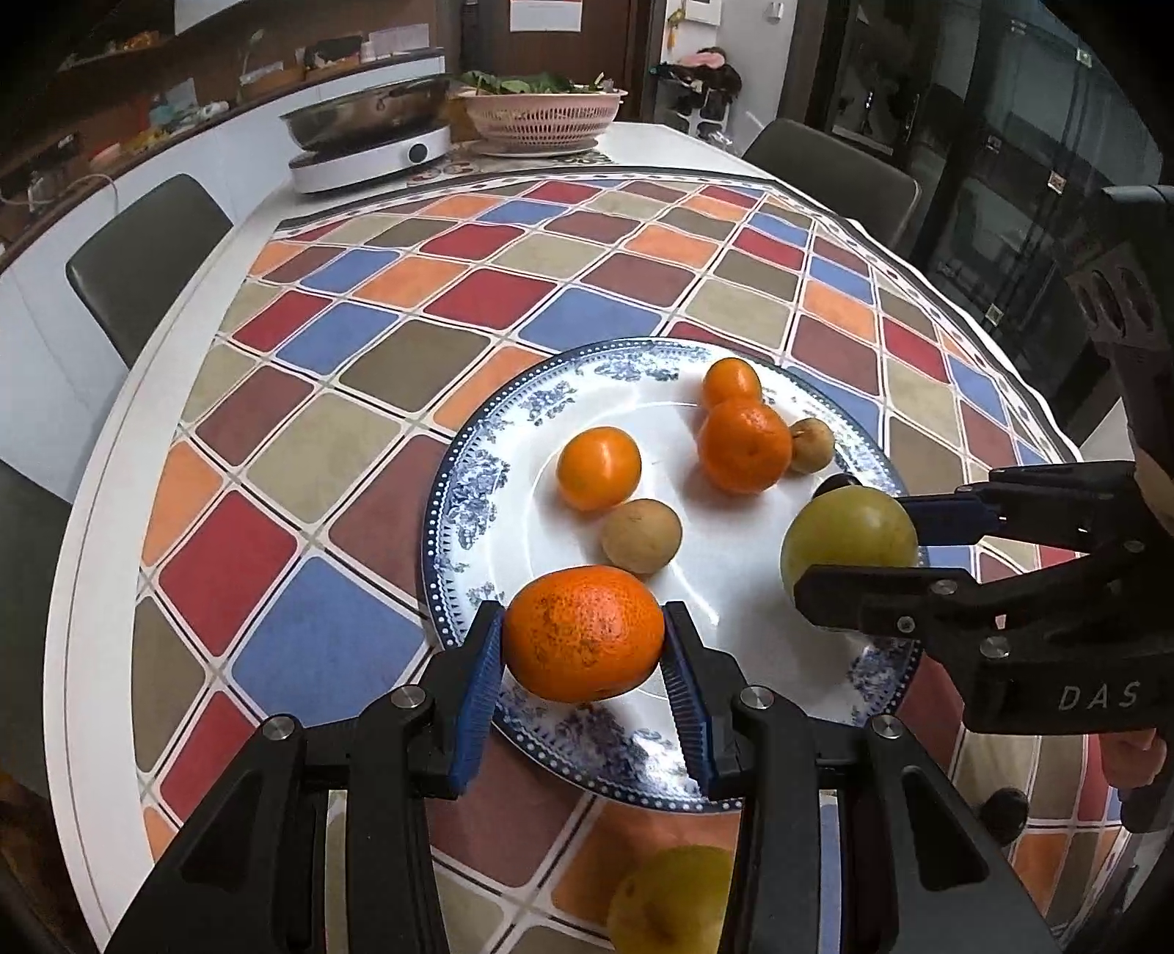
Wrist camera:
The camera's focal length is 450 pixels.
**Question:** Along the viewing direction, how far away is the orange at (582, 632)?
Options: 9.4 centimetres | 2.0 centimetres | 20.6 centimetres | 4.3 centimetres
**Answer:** 9.4 centimetres

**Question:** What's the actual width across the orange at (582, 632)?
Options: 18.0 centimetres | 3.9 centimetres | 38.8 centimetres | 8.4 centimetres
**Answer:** 3.9 centimetres

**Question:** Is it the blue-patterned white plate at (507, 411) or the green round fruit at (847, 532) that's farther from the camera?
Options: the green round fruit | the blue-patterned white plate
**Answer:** the blue-patterned white plate

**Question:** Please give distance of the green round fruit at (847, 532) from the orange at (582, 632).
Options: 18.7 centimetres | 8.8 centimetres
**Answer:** 8.8 centimetres

